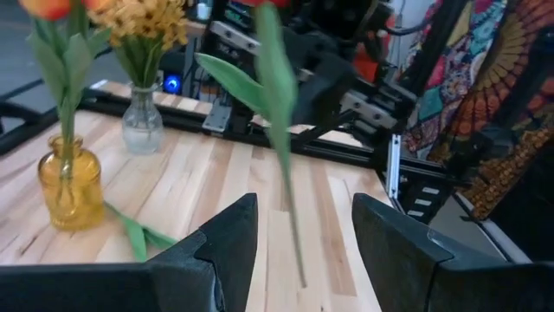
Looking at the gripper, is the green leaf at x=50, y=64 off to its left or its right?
left
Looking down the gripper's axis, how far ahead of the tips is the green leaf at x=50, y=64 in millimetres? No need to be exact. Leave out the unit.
160
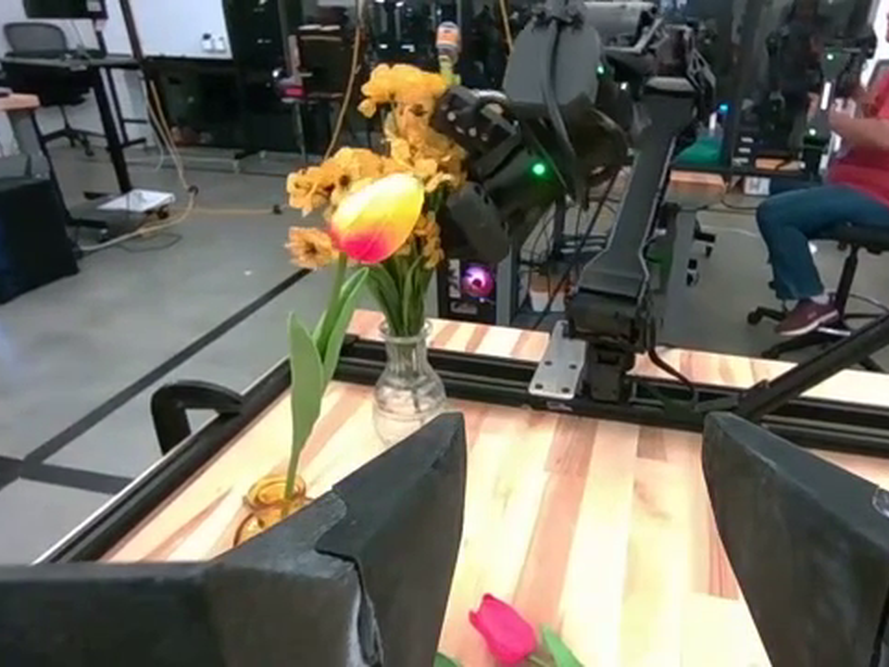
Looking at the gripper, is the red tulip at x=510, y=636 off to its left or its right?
left
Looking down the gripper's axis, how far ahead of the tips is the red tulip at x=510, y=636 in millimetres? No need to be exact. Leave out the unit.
206
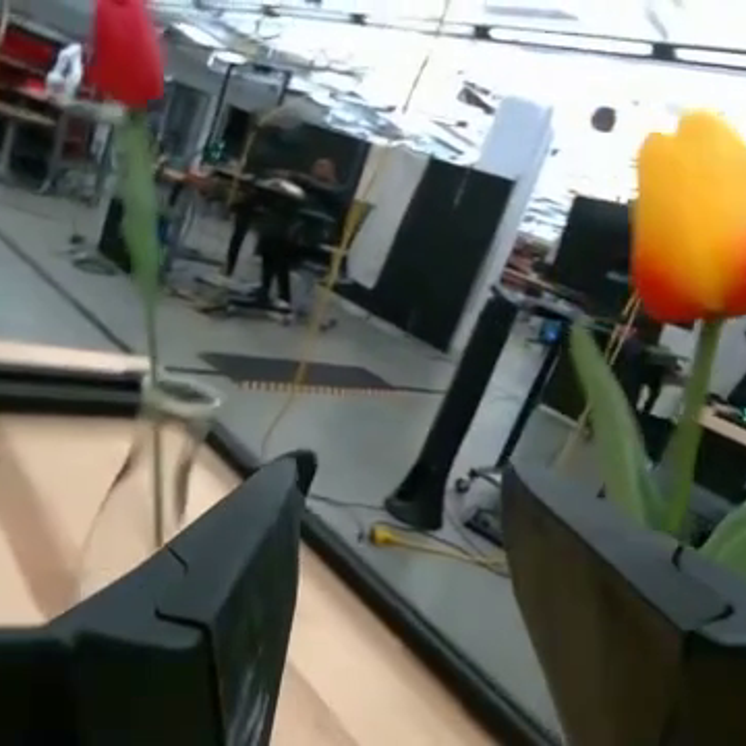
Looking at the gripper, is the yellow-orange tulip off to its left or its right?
right
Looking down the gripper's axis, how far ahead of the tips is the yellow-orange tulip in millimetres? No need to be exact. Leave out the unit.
47
